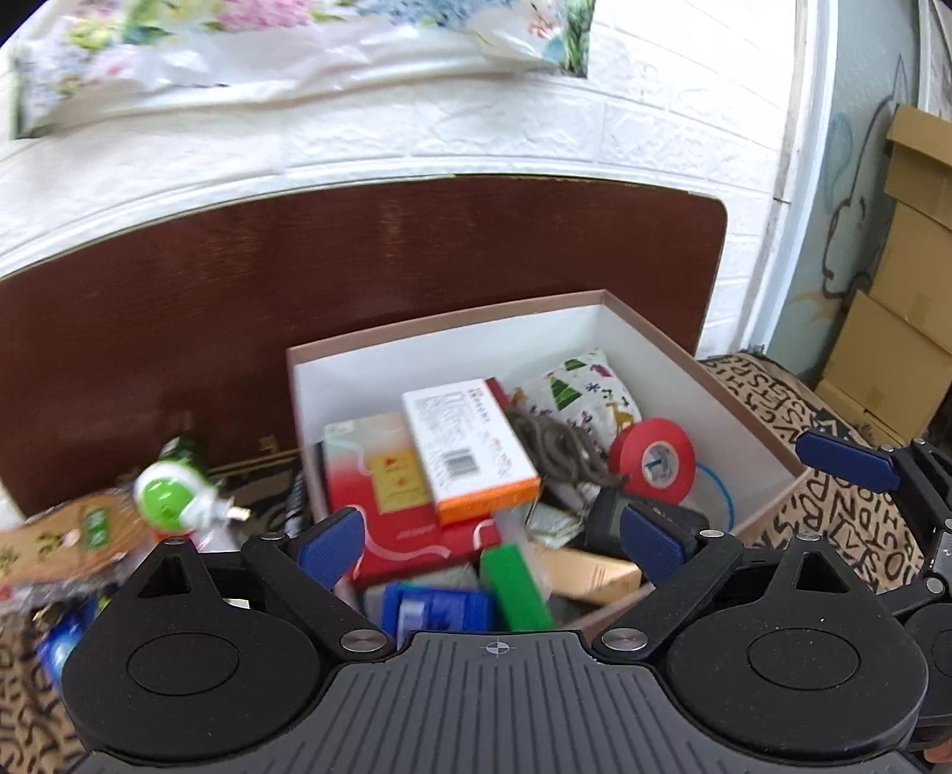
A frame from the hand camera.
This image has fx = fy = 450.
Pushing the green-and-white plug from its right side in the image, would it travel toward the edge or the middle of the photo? the edge
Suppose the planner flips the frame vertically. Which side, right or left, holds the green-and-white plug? left
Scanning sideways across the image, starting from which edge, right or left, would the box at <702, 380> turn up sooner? right
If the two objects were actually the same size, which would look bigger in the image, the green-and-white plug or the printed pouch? the green-and-white plug
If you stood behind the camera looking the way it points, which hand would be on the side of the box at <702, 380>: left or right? right
